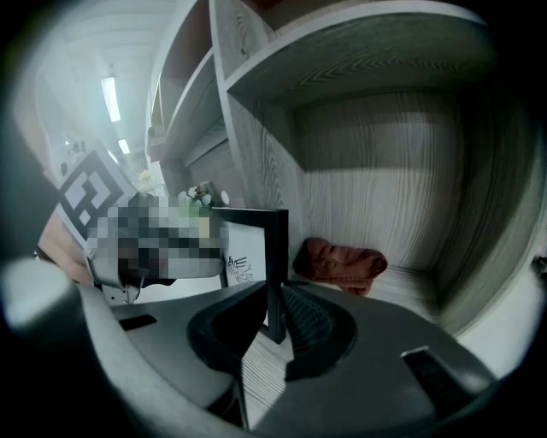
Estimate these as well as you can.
<question>Need to know the nearer one: the surface at (318, 175) or the surface at (361, 196). Reply in plain English.</question>
<answer>When the surface at (318, 175) and the surface at (361, 196) are compared by distance to the camera, the closer is the surface at (361, 196).</answer>
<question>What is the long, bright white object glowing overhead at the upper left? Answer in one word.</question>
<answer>Light</answer>
<question>Which is farther away in this picture, the surface at (185, 186) or the red-brown cloth at (342, 261)? Reply in plain English.</question>
<answer>Of the two, the surface at (185, 186) and the red-brown cloth at (342, 261), the farther is the surface at (185, 186).</answer>
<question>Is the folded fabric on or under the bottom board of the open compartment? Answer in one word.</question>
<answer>On</answer>
<question>I'm wondering how far the red-brown cloth at (342, 261) is from the surface at (347, 252). Use centimeters. Reply in plain English.</question>
<answer>The 3D distance between the surface at (347, 252) and the red-brown cloth at (342, 261) comes to 2.5 centimetres.</answer>
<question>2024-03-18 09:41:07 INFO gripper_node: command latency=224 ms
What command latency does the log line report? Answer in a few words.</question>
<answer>224 ms</answer>
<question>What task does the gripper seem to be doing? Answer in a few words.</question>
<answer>Handling a black-framed picture</answer>
<question>Is the surface at (347, 252) more remote from the camera than the surface at (318, 229)?</question>
<answer>No.</answer>
